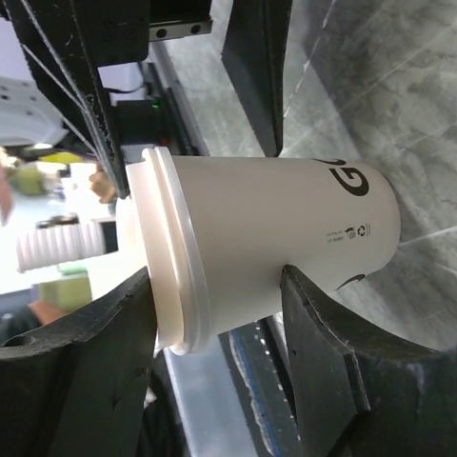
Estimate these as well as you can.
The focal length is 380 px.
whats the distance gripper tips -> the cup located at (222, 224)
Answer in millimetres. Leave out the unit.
27
